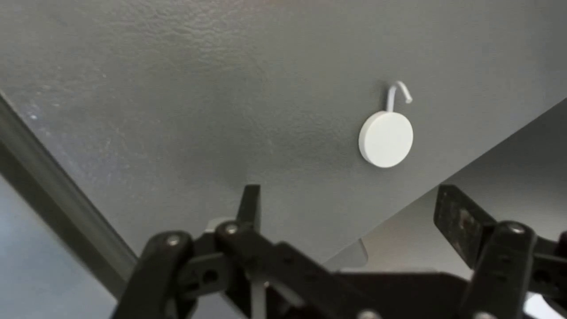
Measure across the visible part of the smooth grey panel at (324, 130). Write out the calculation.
Real size ≈ 28.9 cm
Opposite edges: (32, 130), (516, 130)
Apparent size = 516 - 32 = 484 px
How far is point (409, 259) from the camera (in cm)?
24.9
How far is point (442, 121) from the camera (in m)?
0.21
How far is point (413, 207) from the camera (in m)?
0.23
